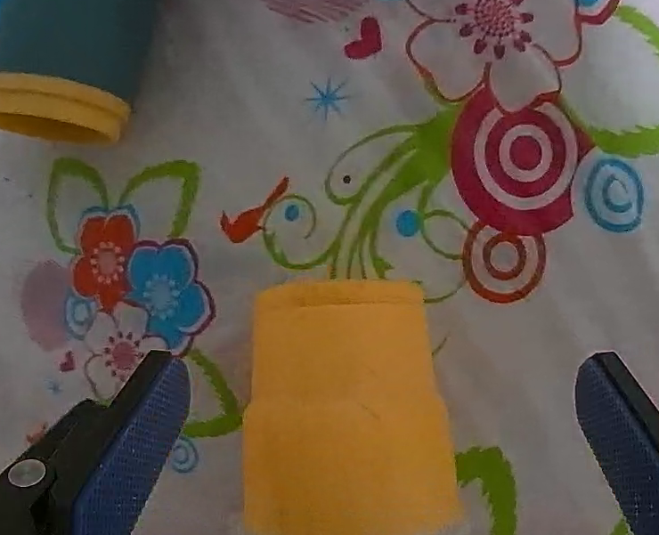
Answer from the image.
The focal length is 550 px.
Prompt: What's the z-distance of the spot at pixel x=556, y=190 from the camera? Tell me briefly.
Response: Roughly 18.2 cm from the viewpoint.

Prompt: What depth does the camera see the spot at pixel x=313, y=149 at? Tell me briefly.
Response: Approximately 19.8 cm.

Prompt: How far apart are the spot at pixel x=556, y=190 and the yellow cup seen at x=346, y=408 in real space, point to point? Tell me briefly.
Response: Best guess: 10.8 cm.

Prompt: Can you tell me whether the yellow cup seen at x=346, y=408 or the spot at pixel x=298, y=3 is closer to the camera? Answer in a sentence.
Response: The closer one is the yellow cup seen at x=346, y=408.

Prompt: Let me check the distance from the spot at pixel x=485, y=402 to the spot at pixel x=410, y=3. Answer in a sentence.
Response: I'd say 15.2 cm.

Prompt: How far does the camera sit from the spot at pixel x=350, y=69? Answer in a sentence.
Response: Its depth is about 19.5 cm.

